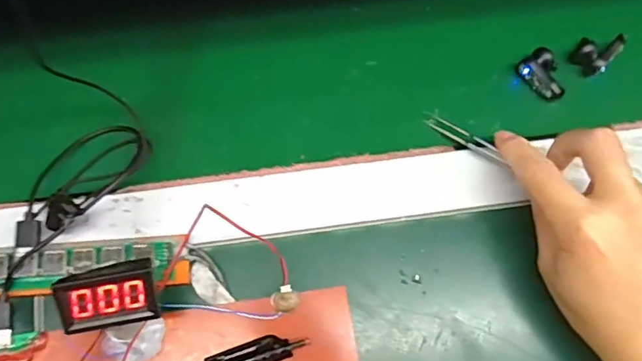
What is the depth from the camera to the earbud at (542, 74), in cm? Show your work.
Edge pixels: (527, 55), (559, 99)
Real size parallel to the image plane ≈ 3.7 cm
Size in the image = √((559 - 527)² + (99 - 55)²) = 54 px
Focal length ≈ 510 px
Distance = focal length · real size / size in the image = 510 · 3.7 / 54 = 34.9 cm
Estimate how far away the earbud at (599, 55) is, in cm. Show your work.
Edge pixels: (621, 33), (583, 76)
Real size parallel to the image plane ≈ 3.9 cm
Size in the image = √((621 - 583)² + (76 - 33)²) = 57 px
Distance = focal length · real size / size in the image = 510 · 3.9 / 57 = 34.9 cm
